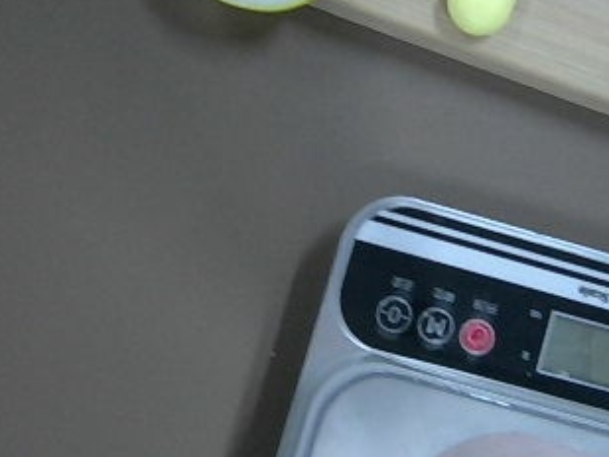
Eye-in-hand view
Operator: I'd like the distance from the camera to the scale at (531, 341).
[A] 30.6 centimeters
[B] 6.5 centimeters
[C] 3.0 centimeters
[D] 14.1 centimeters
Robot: A
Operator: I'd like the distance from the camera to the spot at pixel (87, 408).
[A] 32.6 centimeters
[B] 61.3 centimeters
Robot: A
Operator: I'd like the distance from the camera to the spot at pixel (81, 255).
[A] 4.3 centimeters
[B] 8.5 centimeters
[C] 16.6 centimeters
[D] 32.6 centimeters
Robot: D
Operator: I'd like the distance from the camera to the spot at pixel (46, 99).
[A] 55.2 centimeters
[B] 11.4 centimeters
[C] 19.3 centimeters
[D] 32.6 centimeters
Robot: D
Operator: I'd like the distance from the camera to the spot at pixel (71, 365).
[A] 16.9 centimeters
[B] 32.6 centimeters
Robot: B
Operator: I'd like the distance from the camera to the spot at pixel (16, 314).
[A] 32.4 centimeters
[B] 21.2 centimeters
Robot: A
